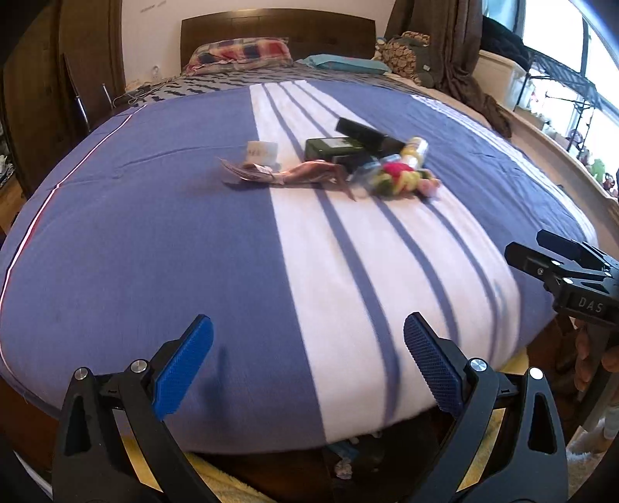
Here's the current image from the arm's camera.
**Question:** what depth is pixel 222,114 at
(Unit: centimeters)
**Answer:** 40.6 cm

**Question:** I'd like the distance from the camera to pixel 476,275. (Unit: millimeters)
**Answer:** 163 mm

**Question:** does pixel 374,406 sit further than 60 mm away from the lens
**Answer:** yes

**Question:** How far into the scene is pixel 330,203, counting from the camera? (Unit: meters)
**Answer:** 0.214 m

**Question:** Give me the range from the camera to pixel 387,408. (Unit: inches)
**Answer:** 5.0 in

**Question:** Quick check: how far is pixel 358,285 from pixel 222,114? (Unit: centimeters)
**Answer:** 44.3 cm

